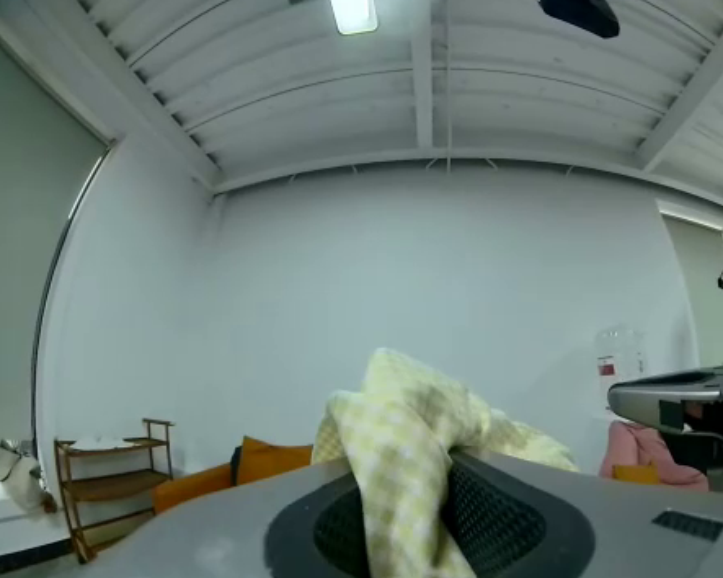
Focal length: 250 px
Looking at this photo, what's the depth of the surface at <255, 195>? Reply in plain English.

The surface at <255, 195> sits 7.1 ft from the camera.

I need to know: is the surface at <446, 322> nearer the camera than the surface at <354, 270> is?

yep

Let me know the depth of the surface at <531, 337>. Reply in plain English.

The surface at <531, 337> has a depth from the camera of 3.9 ft.

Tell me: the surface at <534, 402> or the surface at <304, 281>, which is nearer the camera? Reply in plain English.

Out of the surface at <534, 402> and the surface at <304, 281>, closest to the camera is the surface at <534, 402>.

